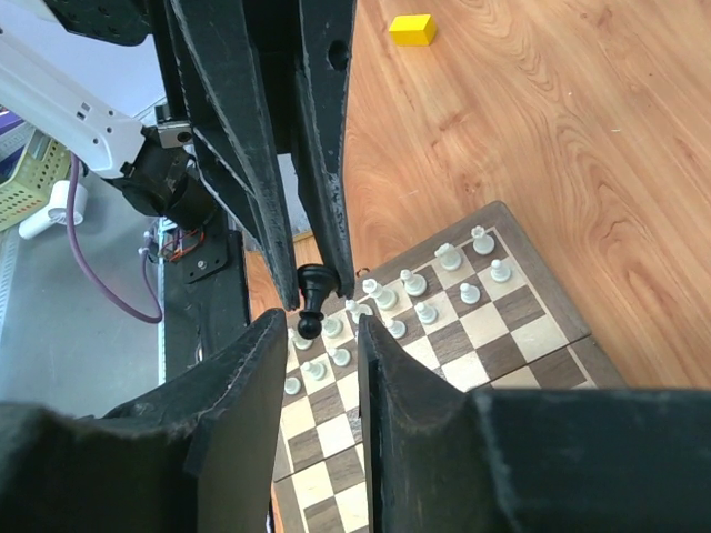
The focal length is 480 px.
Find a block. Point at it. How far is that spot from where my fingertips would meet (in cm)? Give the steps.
Where the fingertips would meet: pixel (320, 321), depth ≈ 14.9 cm
Block: pixel (414, 27), depth ≈ 57.5 cm
Ahead = object depth - fingertip depth = 57.5 - 14.9 = 42.6 cm
Right of the fingertips ≈ 9.7 cm
Down from the fingertips ≈ -30.5 cm
Distance = √(ahead² + right² + down²) = √(42.6² + 9.7² + (-30.5)²) = 53.3 cm
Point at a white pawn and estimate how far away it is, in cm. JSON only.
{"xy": [483, 243], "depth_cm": 41.1}
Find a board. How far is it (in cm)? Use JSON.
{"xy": [509, 341], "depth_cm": 37.3}
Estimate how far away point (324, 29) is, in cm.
14.9
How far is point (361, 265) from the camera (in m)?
0.499
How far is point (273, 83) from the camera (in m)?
0.178
